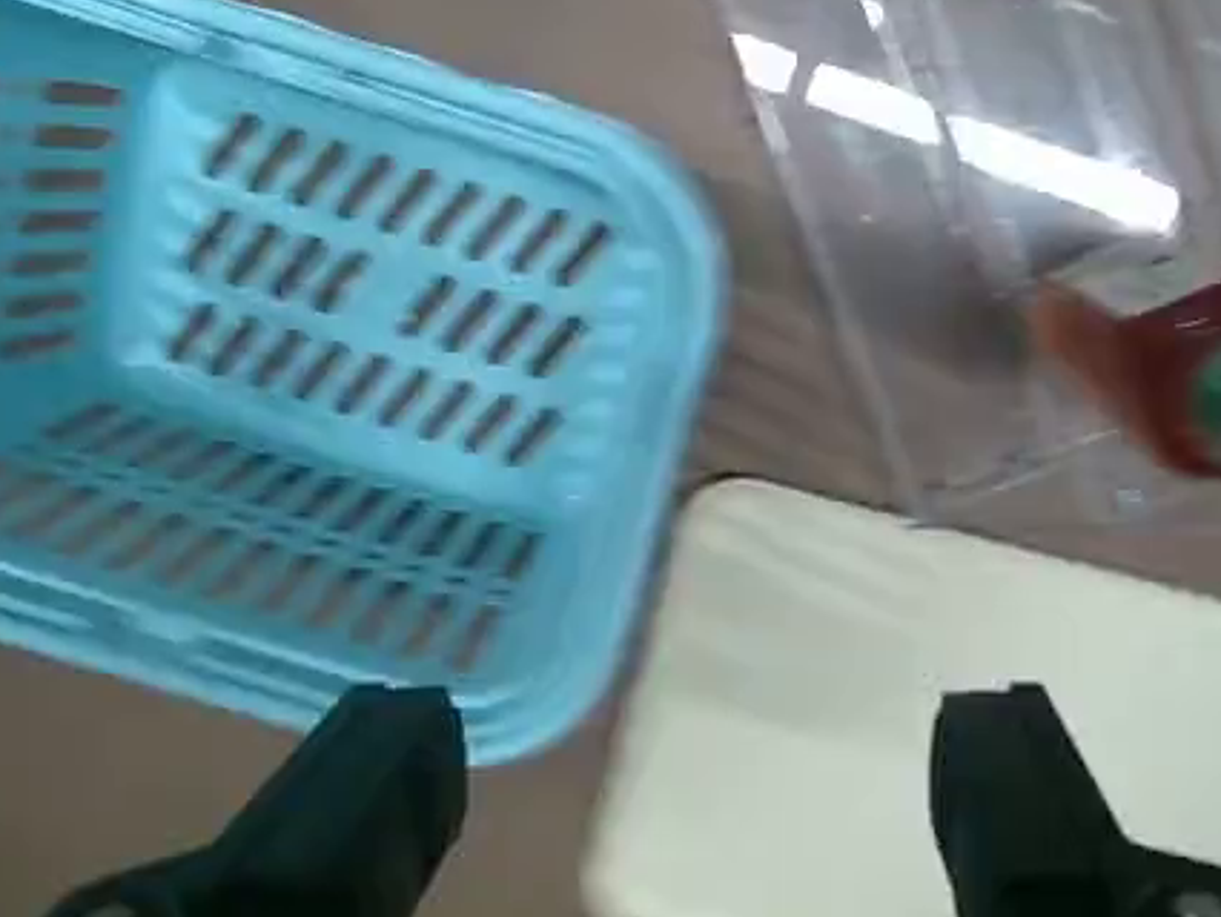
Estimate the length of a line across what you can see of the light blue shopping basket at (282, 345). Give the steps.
Real size ≈ 23.3 cm
Opposite edges: (121, 676), (311, 27)
Size in the image = √((311 - 121)² + (676 - 27)²) = 676 px
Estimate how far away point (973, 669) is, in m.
0.57
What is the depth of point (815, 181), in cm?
52.7
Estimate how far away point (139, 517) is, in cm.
45.1
